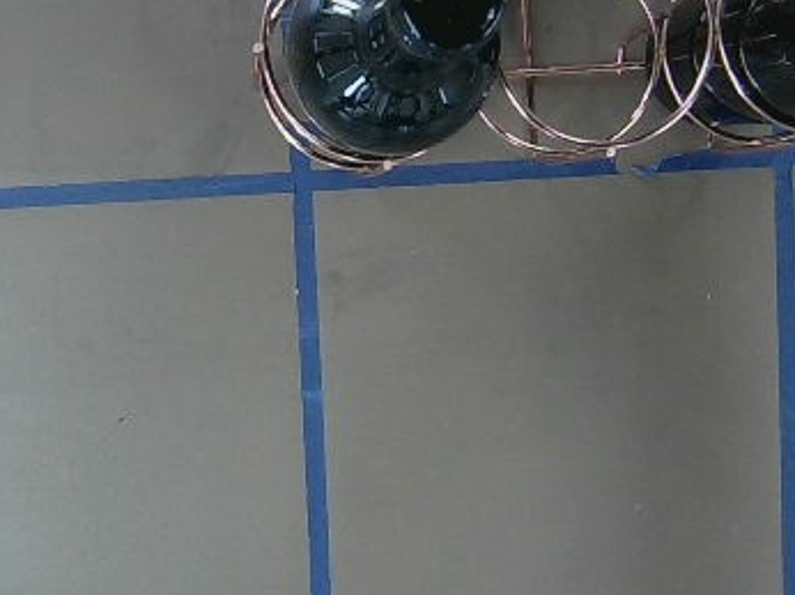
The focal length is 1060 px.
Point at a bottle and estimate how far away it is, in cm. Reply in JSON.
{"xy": [398, 17], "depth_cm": 25.8}
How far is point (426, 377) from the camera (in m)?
0.523
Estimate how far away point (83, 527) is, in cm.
51.7
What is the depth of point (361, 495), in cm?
52.5
